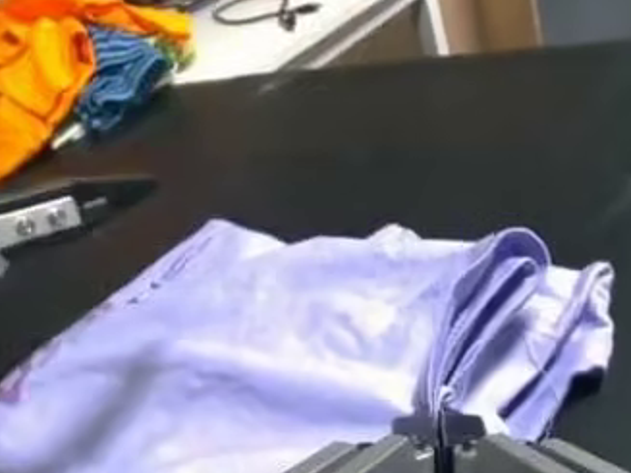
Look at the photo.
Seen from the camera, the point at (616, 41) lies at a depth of 51.4 centimeters.
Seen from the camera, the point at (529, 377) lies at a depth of 24.8 centimeters.
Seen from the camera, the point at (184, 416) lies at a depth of 25.4 centimeters.
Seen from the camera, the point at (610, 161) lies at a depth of 37.2 centimeters.
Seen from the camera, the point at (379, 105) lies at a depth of 58.6 centimeters.
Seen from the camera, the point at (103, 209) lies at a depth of 24.5 centimeters.
